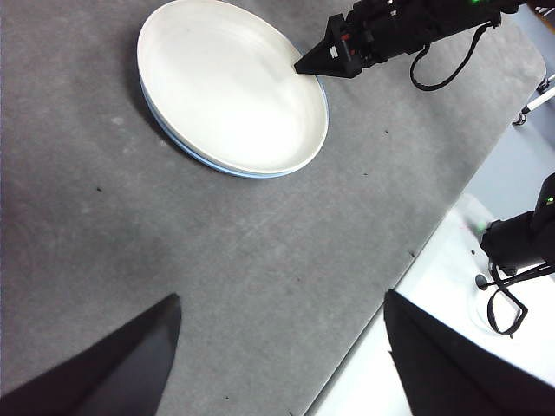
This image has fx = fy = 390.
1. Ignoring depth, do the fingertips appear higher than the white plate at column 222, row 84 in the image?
No.
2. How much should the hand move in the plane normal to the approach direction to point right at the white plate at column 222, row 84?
Left: 6.7 centimeters / up: 4.8 centimeters.
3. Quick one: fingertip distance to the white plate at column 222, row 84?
34.4 centimeters.
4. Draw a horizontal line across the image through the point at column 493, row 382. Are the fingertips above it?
Yes.
